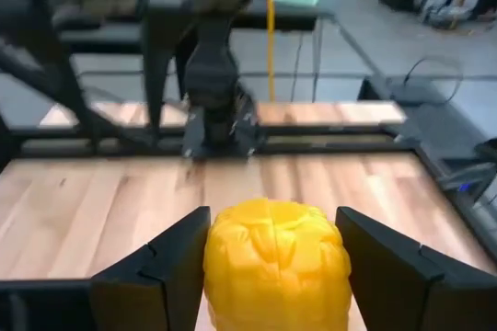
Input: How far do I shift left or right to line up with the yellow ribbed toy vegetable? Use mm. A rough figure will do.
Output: left: 3 mm
